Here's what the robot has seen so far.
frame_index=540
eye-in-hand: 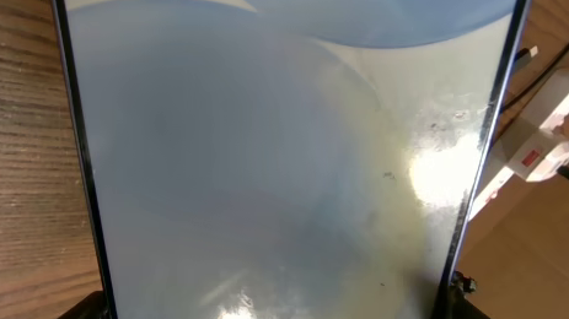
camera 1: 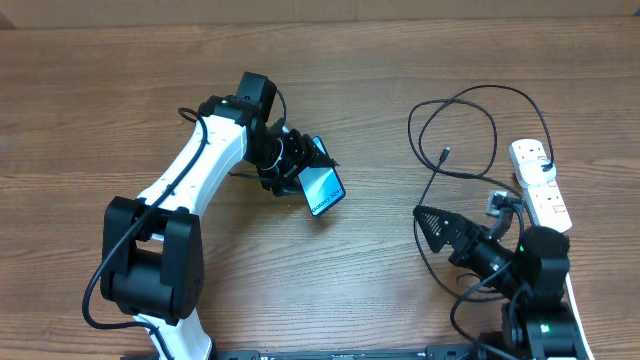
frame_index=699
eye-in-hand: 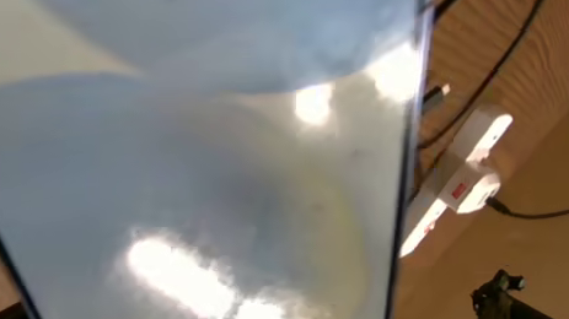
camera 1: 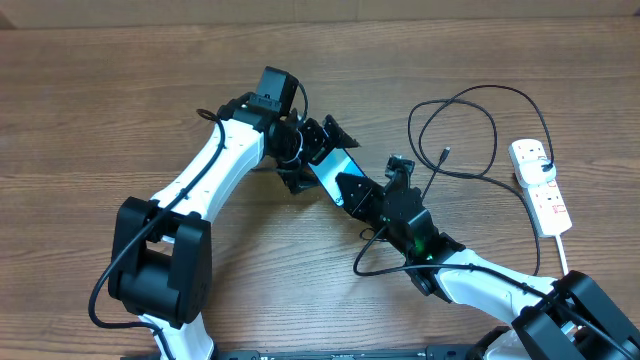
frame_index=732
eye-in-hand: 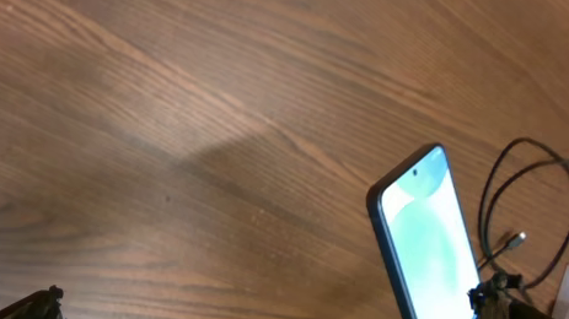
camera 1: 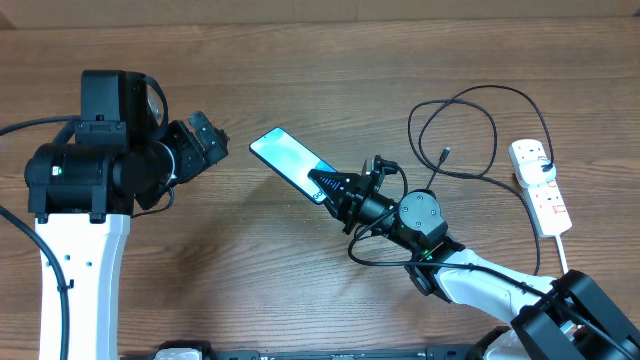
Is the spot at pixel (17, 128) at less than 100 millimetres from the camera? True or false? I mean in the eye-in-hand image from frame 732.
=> false
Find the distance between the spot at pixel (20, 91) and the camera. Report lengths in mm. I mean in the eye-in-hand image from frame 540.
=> The spot at pixel (20, 91) is at a depth of 126 millimetres.
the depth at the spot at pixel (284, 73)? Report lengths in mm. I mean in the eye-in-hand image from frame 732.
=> The depth of the spot at pixel (284, 73) is 394 millimetres.
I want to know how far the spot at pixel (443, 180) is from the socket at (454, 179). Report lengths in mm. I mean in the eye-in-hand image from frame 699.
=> The spot at pixel (443, 180) and the socket at (454, 179) sit about 13 millimetres from each other.
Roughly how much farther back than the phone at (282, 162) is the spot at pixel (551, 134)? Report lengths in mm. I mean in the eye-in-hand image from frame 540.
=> The camera's distance to the spot at pixel (551, 134) is greater than its distance to the phone at (282, 162) by 345 millimetres.
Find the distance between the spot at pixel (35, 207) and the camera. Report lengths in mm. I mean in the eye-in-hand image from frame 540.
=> Along the camera's viewing axis, the spot at pixel (35, 207) is 158 millimetres out.
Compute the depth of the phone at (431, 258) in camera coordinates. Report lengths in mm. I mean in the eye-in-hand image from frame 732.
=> Along the camera's viewing axis, the phone at (431, 258) is 205 millimetres out.
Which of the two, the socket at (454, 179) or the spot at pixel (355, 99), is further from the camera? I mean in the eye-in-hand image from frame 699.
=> Ranking the socket at (454, 179) and the spot at pixel (355, 99) by depth, the farther comes out as the socket at (454, 179).
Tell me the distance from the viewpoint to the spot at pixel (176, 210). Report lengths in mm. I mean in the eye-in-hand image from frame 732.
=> The spot at pixel (176, 210) sits 360 millimetres from the camera.
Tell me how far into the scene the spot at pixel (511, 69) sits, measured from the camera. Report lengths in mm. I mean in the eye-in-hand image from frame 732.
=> The distance from the camera to the spot at pixel (511, 69) comes out to 518 millimetres.
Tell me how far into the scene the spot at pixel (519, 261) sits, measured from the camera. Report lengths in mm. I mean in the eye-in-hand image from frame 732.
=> Seen from the camera, the spot at pixel (519, 261) lies at a depth of 555 millimetres.
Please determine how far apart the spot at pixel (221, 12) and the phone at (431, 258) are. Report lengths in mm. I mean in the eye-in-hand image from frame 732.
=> The straight-line distance between the spot at pixel (221, 12) and the phone at (431, 258) is 276 millimetres.
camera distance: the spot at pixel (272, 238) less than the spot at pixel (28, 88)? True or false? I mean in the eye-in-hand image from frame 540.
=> true
